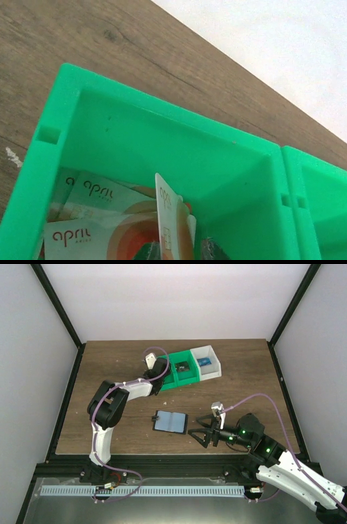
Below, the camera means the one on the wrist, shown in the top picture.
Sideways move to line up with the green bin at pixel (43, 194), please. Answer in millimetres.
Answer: 43 millimeters to the left.
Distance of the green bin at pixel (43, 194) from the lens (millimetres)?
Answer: 81 millimeters.
